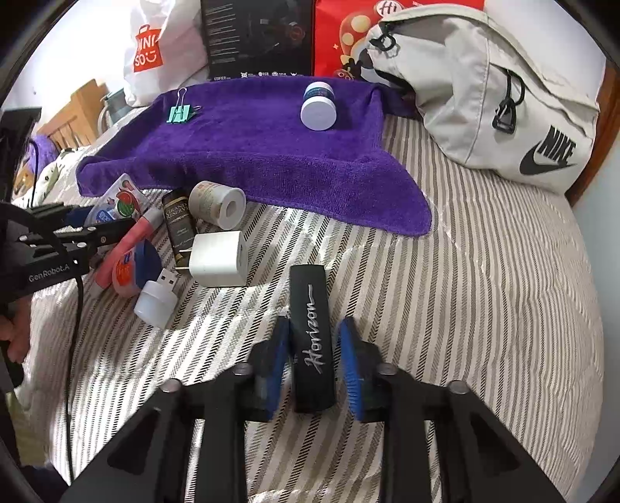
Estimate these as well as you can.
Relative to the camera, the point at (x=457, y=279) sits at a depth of 142 mm.
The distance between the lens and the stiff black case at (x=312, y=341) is 112 mm.
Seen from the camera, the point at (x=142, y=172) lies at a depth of 164 mm.
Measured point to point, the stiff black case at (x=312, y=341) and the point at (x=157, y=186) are 192 mm apart.
